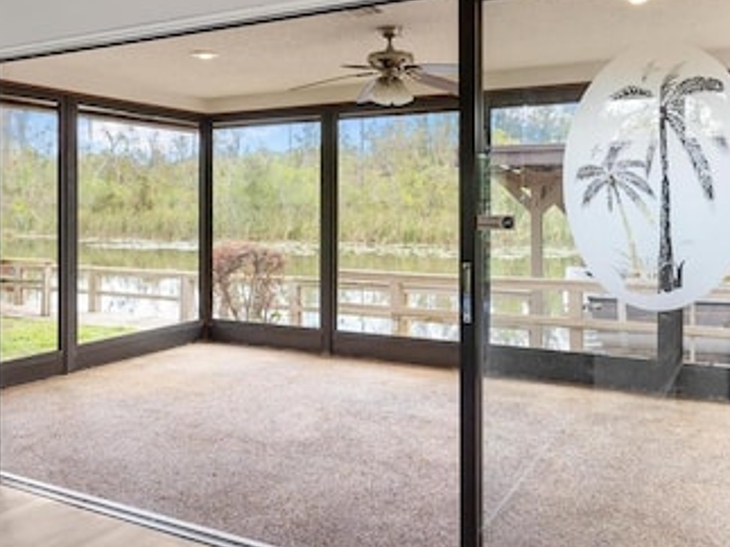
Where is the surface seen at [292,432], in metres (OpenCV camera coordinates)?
(-0.46, 0.99, 4.60)

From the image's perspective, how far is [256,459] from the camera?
408 cm

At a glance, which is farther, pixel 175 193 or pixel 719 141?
pixel 175 193

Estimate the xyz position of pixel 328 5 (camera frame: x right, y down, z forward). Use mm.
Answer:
(-133, -981, 2528)

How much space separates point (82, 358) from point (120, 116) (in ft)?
7.51

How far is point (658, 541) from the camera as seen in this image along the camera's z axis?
2.50 metres

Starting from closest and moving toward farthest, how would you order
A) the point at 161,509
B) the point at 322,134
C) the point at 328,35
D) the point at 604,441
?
the point at 604,441, the point at 161,509, the point at 328,35, the point at 322,134

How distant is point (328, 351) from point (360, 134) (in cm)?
216

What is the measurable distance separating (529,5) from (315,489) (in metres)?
2.52

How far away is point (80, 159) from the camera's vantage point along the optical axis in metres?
6.32

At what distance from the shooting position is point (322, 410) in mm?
5115

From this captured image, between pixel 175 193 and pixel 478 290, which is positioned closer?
pixel 478 290

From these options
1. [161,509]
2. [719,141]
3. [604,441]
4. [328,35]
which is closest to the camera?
[719,141]

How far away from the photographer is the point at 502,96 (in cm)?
235

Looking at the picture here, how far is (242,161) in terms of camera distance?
297 inches

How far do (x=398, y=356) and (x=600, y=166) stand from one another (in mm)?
4679

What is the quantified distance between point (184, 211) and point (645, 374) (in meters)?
6.04

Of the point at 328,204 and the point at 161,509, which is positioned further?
the point at 328,204

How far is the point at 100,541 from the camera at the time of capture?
3.06 m

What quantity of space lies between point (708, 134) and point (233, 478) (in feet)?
9.31

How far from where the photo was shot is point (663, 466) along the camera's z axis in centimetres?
238

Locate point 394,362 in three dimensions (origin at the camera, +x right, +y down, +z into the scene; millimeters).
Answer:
(270, 812, 6717)

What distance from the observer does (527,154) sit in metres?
2.34
